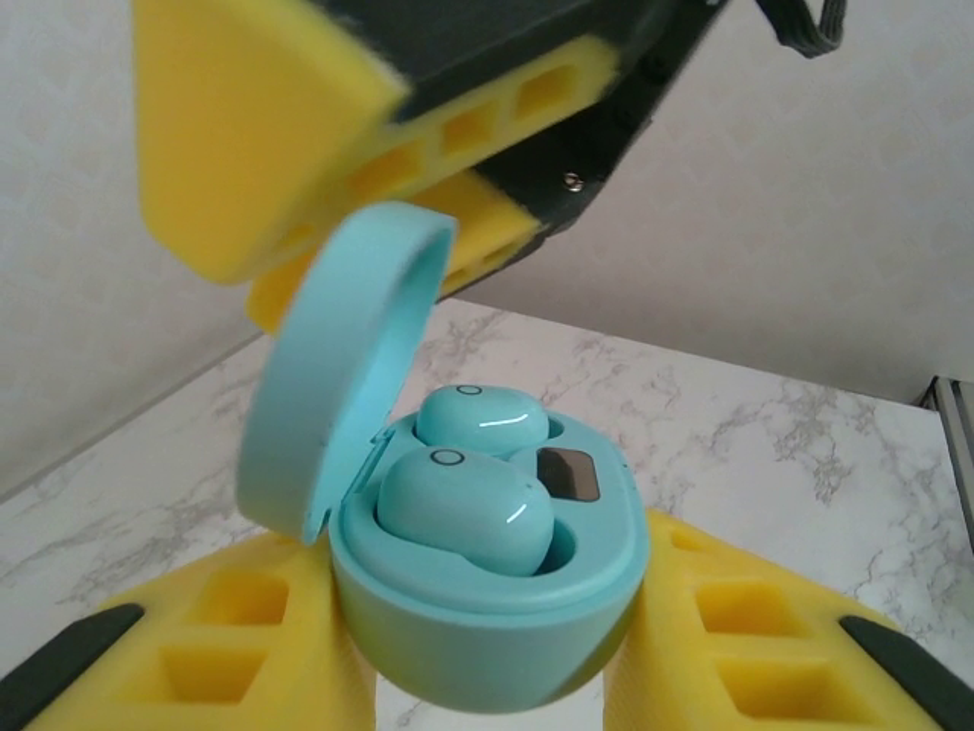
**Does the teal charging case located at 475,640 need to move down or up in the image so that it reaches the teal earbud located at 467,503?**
Up

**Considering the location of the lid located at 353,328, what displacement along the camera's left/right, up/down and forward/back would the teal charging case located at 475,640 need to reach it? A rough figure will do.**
Left: 0 in, up: 1 in, back: 0 in

